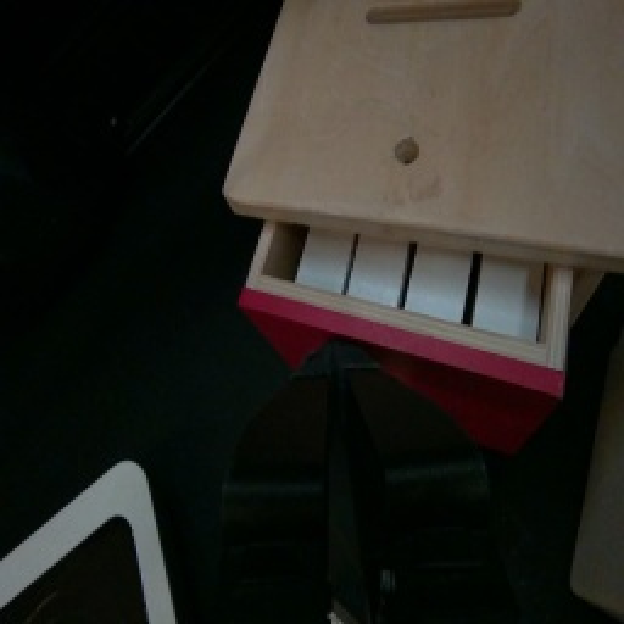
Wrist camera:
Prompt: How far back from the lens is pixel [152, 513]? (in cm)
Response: Around 21.8cm.

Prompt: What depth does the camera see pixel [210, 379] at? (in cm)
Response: Around 24.6cm.

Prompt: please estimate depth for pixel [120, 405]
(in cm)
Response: Around 25.9cm.

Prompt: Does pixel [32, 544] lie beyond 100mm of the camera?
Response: Yes.

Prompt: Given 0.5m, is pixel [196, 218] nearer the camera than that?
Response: Yes.

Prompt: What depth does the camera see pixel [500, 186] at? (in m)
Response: Around 0.115m.

